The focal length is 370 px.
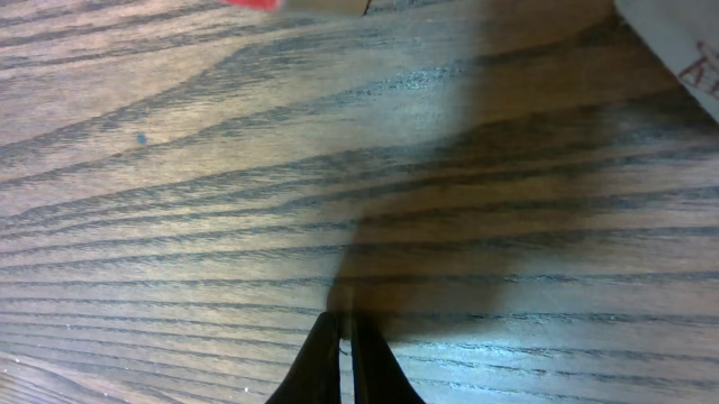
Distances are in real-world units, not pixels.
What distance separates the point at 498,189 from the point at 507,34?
2.7cm

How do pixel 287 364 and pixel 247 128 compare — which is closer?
pixel 247 128

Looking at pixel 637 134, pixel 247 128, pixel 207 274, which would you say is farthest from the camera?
pixel 207 274

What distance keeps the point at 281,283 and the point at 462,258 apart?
4.8 centimetres

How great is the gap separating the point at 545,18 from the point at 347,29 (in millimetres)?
33

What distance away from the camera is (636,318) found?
0.235 feet

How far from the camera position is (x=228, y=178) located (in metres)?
0.09

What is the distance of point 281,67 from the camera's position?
0.07 metres

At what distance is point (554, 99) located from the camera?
2.40 inches

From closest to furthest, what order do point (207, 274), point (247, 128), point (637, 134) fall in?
point (637, 134), point (247, 128), point (207, 274)

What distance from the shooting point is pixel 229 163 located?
88 millimetres

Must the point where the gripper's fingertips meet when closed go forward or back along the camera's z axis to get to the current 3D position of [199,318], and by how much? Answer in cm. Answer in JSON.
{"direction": "forward", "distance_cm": 2.1}

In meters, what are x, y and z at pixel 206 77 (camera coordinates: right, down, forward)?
(-0.033, -0.027, 0.080)

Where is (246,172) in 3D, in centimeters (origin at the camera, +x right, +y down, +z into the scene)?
(-2.6, -0.7, 8.7)

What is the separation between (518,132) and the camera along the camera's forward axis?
0.07m

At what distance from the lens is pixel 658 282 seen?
0.222ft

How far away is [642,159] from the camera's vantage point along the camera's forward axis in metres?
0.06

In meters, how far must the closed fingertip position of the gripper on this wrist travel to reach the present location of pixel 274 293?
0.03

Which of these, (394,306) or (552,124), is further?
(394,306)

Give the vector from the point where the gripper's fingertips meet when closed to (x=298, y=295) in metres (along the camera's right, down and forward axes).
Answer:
(-0.015, -0.009, 0.004)

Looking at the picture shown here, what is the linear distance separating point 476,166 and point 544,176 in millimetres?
12

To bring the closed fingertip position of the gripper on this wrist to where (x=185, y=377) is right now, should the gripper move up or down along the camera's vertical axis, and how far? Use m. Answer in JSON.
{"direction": "down", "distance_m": 0.031}

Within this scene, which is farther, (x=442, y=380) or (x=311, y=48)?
(x=442, y=380)

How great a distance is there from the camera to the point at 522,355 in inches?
3.29

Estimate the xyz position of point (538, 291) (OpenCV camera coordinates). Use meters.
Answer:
(0.038, 0.019, 0.076)

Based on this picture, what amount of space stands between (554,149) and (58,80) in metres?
0.12
